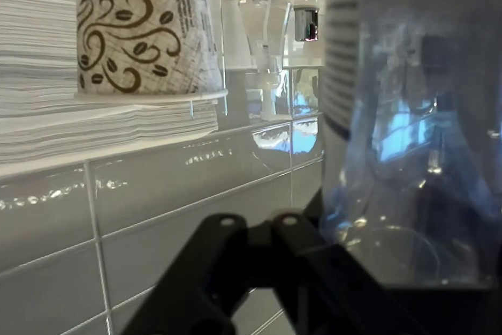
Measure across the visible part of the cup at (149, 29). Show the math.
Actual size ~ 7.3 cm
Edges: (76, 32), (211, 28)
Size in pixels = sqrt((211 - 76)**2 + (32 - 28)**2) = 135 px
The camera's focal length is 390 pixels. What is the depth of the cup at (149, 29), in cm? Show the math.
Depth = focal length * actual size / size in pixels = 390 * 7.3 / 135 = 21.1 cm
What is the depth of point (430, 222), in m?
0.13
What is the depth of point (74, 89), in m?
0.33
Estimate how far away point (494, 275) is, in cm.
9.5
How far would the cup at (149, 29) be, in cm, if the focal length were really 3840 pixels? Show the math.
Depth = focal length * actual size / size in pixels = 3840 * 7.3 / 135 = 207.6 cm
